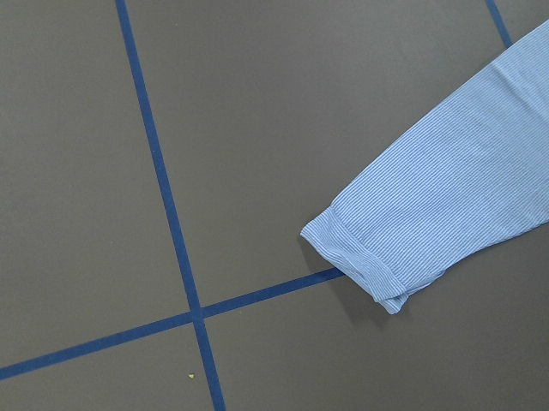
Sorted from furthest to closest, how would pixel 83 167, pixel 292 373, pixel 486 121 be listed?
pixel 486 121 → pixel 83 167 → pixel 292 373

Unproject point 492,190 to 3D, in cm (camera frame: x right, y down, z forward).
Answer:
(22.1, -1.8, 40.4)

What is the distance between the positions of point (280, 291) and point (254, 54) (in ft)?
0.807

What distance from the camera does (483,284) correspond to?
38.7cm

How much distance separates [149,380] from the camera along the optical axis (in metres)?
0.353

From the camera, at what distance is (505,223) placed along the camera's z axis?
0.398 meters

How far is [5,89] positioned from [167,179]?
187mm

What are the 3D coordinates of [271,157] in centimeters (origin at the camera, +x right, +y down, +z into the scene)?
(-0.3, -5.0, 39.9)

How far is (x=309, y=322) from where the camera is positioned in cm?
37.1

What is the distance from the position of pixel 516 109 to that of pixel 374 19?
181 mm

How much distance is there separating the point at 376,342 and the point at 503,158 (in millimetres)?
231

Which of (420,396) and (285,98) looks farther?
(285,98)

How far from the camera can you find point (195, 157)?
0.394 meters

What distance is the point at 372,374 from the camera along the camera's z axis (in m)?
0.366

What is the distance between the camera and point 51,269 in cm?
36.5

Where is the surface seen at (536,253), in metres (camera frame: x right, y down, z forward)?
(0.261, 0.046, 0.397)

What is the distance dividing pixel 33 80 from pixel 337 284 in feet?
1.193

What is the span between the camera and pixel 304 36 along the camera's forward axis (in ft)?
1.400

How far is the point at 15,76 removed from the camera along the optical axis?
0.398m

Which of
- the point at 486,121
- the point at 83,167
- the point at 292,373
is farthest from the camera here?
the point at 486,121

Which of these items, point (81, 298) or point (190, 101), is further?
point (190, 101)

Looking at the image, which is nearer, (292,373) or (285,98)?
(292,373)

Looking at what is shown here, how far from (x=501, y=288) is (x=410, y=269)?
0.096 meters
